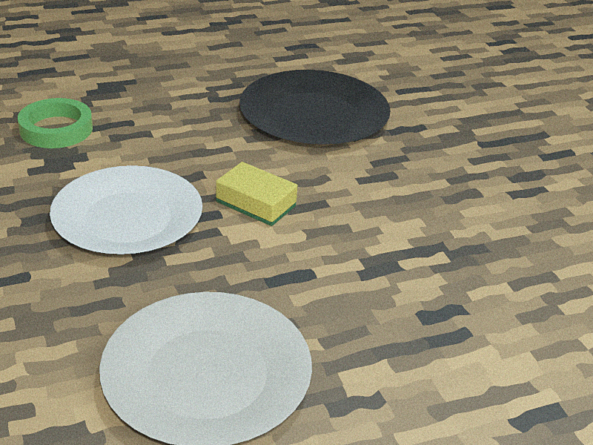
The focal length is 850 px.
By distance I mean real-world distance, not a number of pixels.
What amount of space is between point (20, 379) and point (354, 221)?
0.47 metres

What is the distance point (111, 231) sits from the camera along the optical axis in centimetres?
108.1

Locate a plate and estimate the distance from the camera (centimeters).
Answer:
(314, 107), 136.8 centimeters

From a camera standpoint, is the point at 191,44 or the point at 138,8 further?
the point at 138,8

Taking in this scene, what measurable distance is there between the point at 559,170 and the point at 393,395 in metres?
0.54

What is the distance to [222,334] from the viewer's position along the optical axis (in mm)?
946

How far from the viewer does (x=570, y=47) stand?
1.62 m

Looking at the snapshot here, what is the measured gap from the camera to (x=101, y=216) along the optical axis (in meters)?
1.11

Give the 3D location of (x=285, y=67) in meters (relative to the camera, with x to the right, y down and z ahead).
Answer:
(-0.020, -0.270, 1.484)

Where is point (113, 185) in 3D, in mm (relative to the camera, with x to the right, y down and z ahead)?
(-247, -50, 1153)

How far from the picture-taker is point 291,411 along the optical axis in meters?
0.84

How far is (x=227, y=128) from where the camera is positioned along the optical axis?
4.289 ft

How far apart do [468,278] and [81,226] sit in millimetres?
491

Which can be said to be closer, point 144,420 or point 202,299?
point 144,420

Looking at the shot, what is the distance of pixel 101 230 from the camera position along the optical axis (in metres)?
1.08

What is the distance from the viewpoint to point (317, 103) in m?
1.38

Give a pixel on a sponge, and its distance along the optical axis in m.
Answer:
(256,193), 1.111 m

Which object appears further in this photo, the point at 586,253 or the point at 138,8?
the point at 138,8

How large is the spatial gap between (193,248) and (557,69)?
2.696ft
